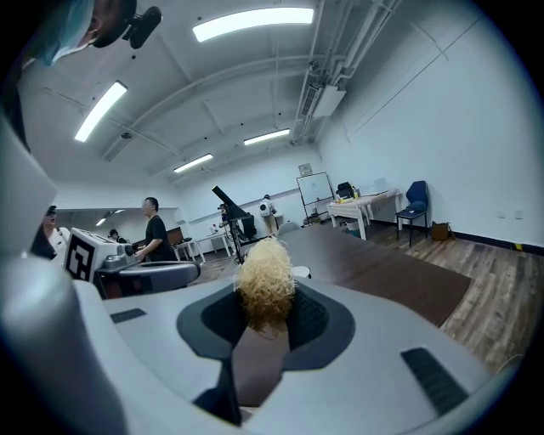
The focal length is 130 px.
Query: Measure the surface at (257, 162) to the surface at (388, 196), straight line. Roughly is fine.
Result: 3.9 m.
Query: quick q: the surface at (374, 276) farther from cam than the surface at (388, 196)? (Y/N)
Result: N.
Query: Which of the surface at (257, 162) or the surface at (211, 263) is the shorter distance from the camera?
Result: The surface at (211, 263).
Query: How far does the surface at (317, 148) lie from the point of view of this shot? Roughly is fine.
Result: 4.2 m.
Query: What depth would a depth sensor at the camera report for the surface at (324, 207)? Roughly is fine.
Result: 4.2 m.
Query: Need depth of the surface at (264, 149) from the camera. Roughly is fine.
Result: 4.2 m.
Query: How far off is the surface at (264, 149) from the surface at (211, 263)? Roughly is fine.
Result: 4.0 m.
